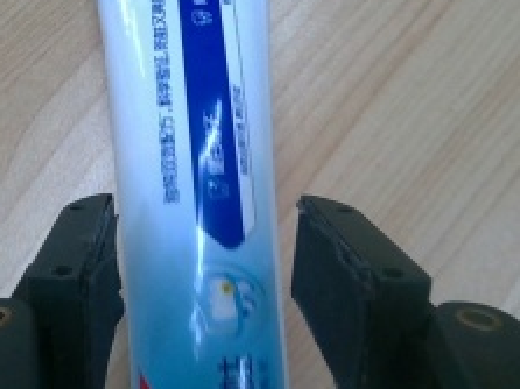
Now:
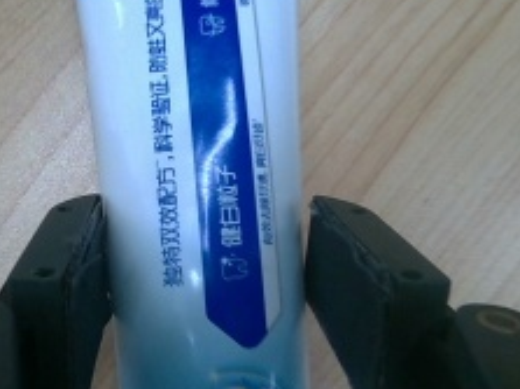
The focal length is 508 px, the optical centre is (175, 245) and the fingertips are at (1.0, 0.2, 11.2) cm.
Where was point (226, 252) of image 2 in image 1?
[212, 178]
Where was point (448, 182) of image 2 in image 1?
[396, 151]
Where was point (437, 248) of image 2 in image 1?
[385, 208]
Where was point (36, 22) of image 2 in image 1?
[64, 24]
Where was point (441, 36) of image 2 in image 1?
[386, 38]
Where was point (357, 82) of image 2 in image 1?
[320, 72]
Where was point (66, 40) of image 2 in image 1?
[88, 38]
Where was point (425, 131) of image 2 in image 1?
[375, 111]
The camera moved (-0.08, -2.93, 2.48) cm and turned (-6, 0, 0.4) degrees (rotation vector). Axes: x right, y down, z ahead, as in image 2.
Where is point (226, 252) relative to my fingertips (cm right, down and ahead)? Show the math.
In image 1: (212, 178)
Lens distortion: small
With the camera's turn undone = (212, 178) rotated by (6, 0, -0.4) degrees = (212, 123)
Parallax in y = 123 - 252 = -129 px
Pixels from centre = 123 - 245 = -122 px
Depth = (focal length * move down - pixels from centre * move ahead) / parallax = (508 * (-2.93) - (-122) * 2.48) / (-129) = (-1488.44 - (-302.56)) / (-129) = -1185.88 / (-129) = 9.2 cm
Right of the camera = (x - centre x) * depth / focal length = (226 - 175) * 9.2 / 508 = 0.9 cm
Down from the camera = (y - centre y) * depth / focal length = (252 - 245) * 9.2 / 508 = 0.1 cm
Offset = (right, down, depth) - fingertips = (0.9, 0.1, 9.2) - (1.0, 0.2, 11.2) = (-0.1, -0.1, -2.0) cm
Would the fingertips close on that exact spot? yes
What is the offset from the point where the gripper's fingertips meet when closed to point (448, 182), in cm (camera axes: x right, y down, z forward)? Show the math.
In image 1: (396, 151)
Lens distortion: small
With the camera's turn undone = (396, 151) rotated by (6, 0, -0.4) degrees = (401, 93)
Parallax in y = 93 - 182 = -89 px
Pixels from centre = 93 - 245 = -152 px
Depth = (focal length * move down - pixels from centre * move ahead) / parallax = (508 * (-2.93) - (-152) * 2.48) / (-89) = (-1488.44 - (-376.96)) / (-89) = -1111.48 / (-89) = 12.5 cm
Right of the camera = (x - centre x) * depth / focal length = (448 - 175) * 12.5 / 508 = 6.7 cm
Down from the camera = (y - centre y) * depth / focal length = (182 - 245) * 12.5 / 508 = -1.6 cm
Offset = (right, down, depth) - fingertips = (6.7, -1.6, 12.5) - (1.0, 0.2, 11.2) = (5.7, -1.8, 1.3) cm
Would the fingertips close on that exact spot? no
